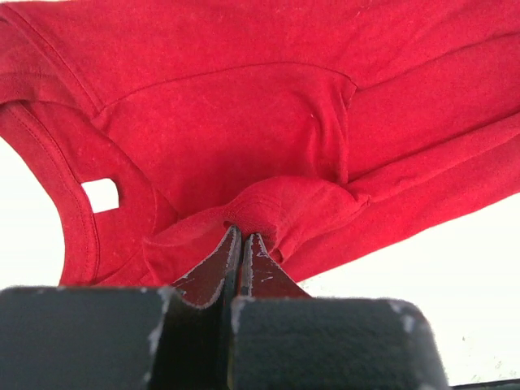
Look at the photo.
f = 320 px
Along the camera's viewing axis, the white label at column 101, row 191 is 25.0 cm out.
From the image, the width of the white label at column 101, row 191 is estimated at 2.3 cm.
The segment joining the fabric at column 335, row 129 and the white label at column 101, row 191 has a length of 20.7 cm.
